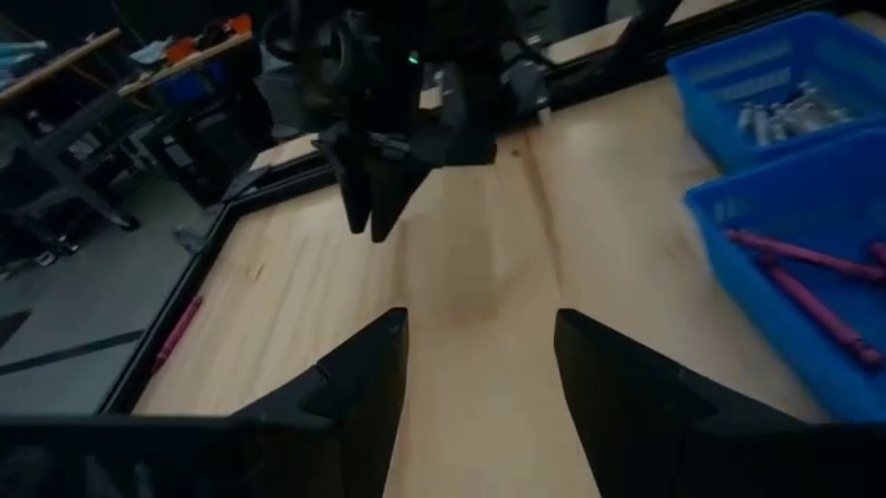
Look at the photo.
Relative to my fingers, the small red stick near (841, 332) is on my right.
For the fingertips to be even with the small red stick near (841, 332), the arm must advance 10 cm.
